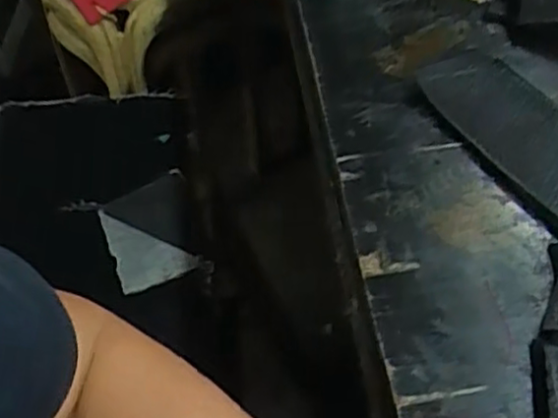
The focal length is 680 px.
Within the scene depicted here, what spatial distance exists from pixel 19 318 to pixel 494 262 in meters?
0.266

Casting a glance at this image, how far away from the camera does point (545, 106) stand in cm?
47.3

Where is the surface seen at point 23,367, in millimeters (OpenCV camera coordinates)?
(-106, 66, 289)

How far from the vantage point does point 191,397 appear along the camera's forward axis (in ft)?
1.079

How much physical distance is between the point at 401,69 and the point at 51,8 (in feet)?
2.882

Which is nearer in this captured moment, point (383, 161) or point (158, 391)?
point (158, 391)

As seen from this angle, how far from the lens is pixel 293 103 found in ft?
4.940

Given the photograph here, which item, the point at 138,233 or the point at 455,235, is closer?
the point at 455,235

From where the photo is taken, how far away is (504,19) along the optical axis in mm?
526

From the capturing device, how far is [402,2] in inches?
22.47

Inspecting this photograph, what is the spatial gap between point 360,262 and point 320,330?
0.828 metres

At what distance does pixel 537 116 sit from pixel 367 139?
11.8 cm

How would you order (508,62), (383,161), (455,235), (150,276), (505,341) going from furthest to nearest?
(150,276) → (508,62) → (383,161) → (455,235) → (505,341)

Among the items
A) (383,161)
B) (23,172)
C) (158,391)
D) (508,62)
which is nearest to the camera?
(158,391)

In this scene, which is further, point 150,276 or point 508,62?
point 150,276

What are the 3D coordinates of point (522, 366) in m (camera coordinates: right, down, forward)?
(0.132, 0.086, 0.367)

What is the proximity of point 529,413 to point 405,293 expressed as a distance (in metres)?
0.095

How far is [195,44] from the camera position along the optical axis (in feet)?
3.677

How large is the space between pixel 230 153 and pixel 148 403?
1.227 metres

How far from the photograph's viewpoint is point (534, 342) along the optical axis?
372 mm

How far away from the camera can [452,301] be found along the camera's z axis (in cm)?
39.5

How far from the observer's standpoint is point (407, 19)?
556 mm

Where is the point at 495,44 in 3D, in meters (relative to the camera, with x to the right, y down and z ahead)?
(0.168, -0.128, 0.526)
